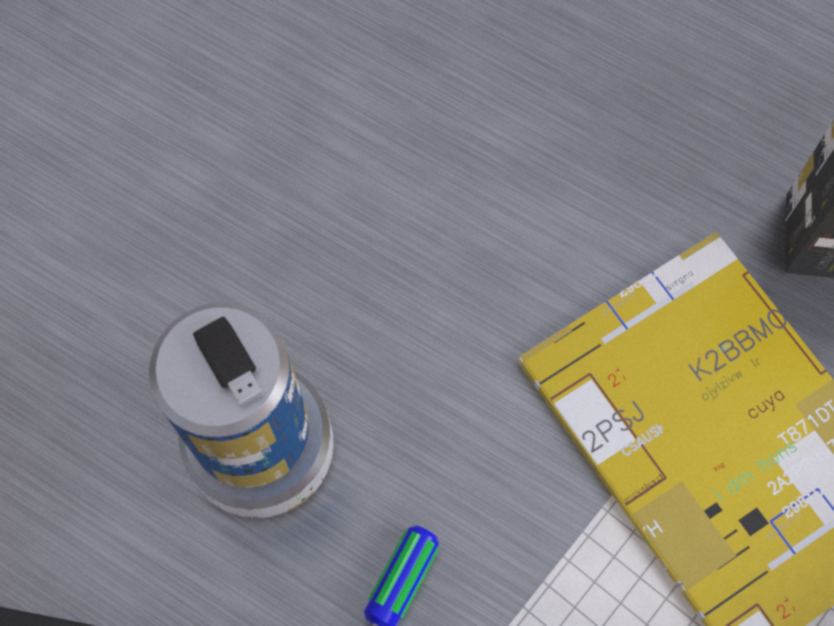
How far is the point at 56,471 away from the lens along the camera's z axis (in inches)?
29.54

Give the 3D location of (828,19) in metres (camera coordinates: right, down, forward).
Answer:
(0.270, -0.192, 0.849)

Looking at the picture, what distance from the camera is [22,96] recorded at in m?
0.833

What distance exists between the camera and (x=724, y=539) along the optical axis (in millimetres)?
725

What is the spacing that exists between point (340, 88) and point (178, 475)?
26.8 centimetres

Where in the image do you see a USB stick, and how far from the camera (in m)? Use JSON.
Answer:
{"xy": [228, 359], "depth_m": 0.601}

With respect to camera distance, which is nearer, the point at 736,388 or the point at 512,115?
the point at 736,388

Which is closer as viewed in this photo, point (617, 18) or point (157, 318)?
point (157, 318)

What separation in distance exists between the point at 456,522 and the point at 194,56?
0.346 metres

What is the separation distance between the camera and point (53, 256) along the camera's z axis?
0.795 meters

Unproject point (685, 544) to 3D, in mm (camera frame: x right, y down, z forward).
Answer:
(150, 129, 724)

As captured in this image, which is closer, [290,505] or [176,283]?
[290,505]

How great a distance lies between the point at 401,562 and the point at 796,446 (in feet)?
0.774

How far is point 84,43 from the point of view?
2.773ft

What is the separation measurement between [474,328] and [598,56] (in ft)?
0.667

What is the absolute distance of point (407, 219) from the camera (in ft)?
2.633

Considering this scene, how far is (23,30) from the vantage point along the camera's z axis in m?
0.849

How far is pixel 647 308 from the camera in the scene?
2.531 feet
